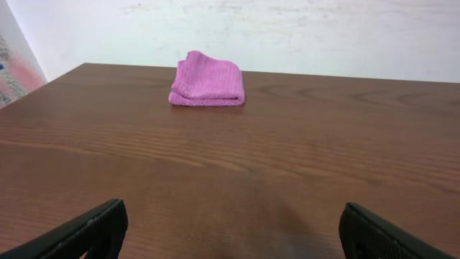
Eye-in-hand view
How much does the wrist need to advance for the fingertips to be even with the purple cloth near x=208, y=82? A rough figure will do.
16 in
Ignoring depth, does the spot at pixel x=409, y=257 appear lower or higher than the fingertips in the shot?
lower
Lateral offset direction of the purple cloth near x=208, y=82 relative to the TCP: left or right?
left
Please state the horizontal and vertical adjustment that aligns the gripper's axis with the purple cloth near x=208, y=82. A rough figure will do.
2 in left, 2 in down
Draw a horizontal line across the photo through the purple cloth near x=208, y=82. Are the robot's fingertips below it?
yes
